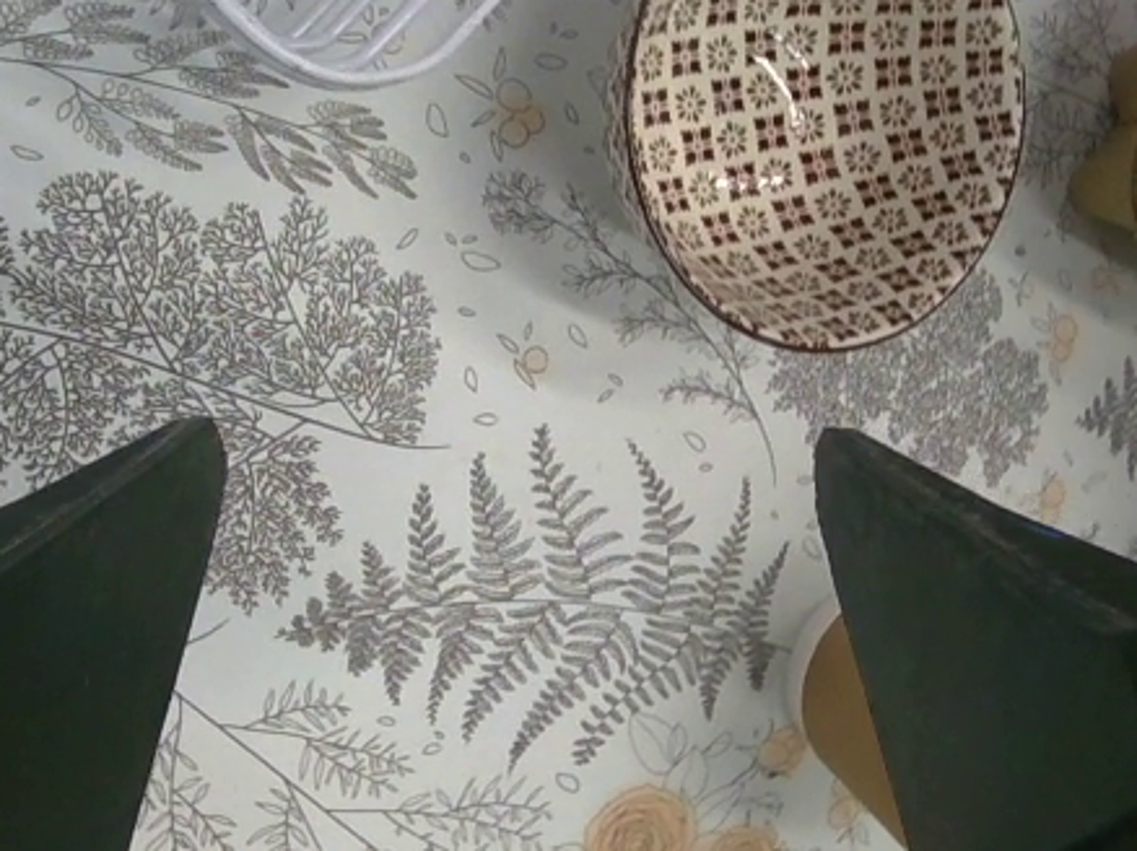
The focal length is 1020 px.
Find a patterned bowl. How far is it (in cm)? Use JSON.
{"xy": [819, 97], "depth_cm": 29.2}
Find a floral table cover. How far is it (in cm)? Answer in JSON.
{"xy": [29, 224], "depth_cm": 23.4}
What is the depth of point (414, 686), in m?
0.282
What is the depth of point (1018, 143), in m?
0.260
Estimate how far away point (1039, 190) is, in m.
0.347
